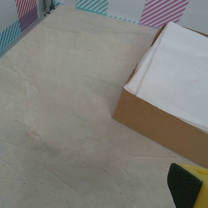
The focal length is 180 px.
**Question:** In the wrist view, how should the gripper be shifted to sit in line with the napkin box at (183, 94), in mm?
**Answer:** Slide 114mm to the right and 1mm up.

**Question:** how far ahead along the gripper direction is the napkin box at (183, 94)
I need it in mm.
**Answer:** Looks like 113mm.

